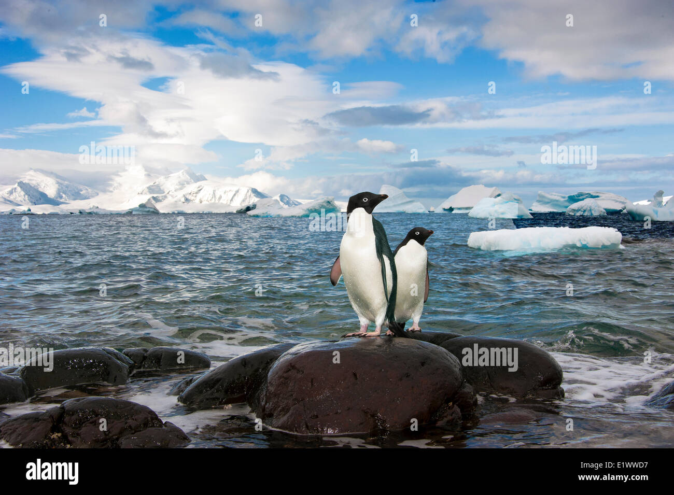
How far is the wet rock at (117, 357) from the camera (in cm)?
621.5
